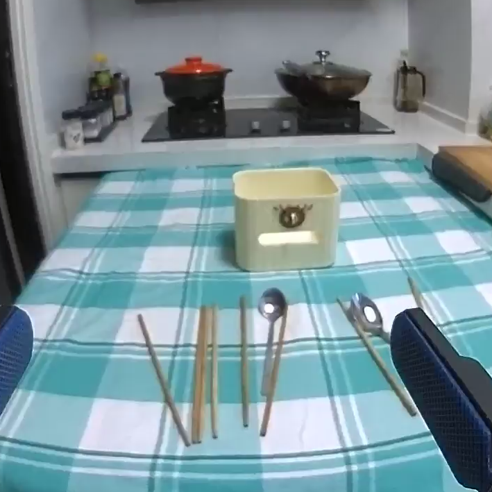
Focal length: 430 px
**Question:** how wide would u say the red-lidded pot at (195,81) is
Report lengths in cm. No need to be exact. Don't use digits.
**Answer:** Twenty-two centimetres

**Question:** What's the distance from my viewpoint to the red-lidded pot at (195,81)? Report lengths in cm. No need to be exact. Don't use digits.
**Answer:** One hundred twenty-nine centimetres

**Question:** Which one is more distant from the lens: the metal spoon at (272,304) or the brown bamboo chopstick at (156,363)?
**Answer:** The metal spoon

